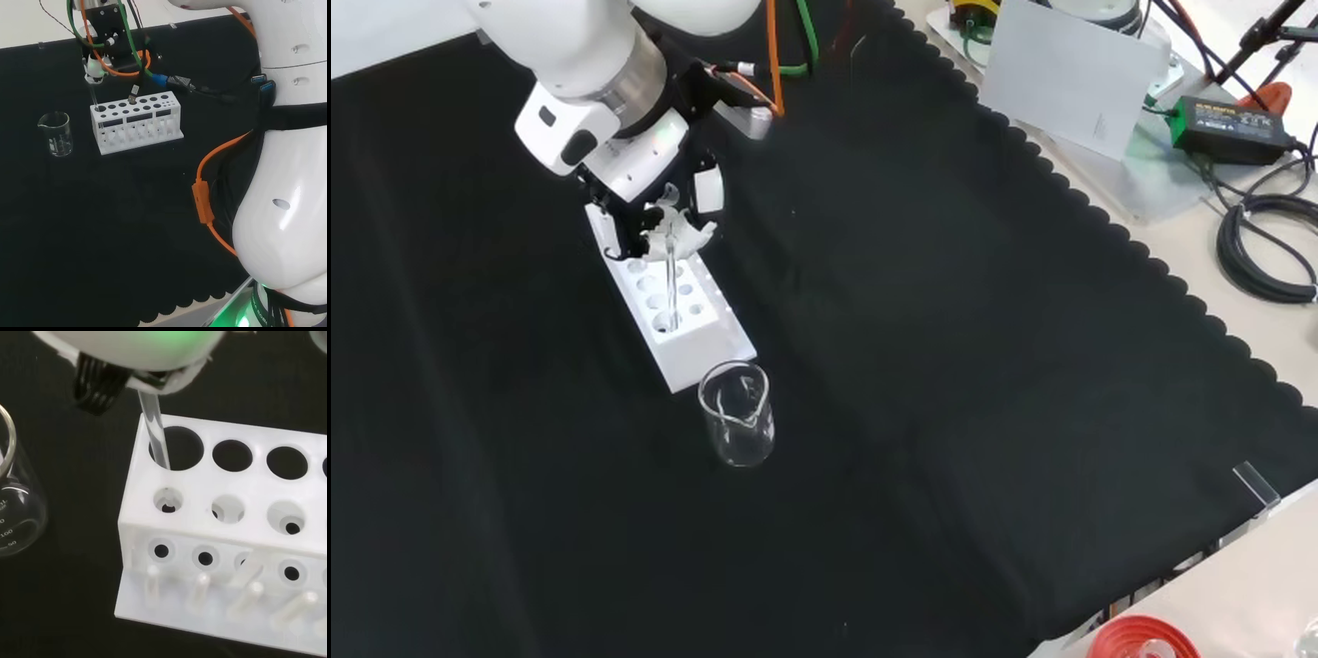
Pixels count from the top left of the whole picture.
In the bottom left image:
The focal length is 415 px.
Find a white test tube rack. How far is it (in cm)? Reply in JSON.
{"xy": [235, 536], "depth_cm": 20.7}
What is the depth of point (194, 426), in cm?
23.9
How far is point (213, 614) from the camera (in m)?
0.272
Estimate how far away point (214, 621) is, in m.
0.270
